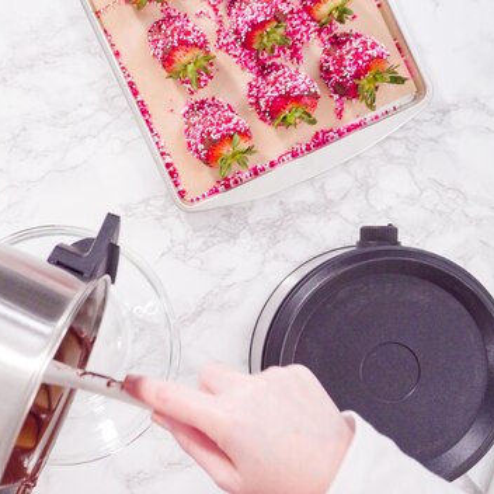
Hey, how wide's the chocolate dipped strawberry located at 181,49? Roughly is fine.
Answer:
Roughly 4 centimetres.
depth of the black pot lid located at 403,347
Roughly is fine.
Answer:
Roughly 93 centimetres.
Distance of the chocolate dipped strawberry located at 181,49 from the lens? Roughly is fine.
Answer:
Roughly 94 centimetres.
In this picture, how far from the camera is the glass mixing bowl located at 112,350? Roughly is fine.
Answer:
Roughly 95 centimetres.
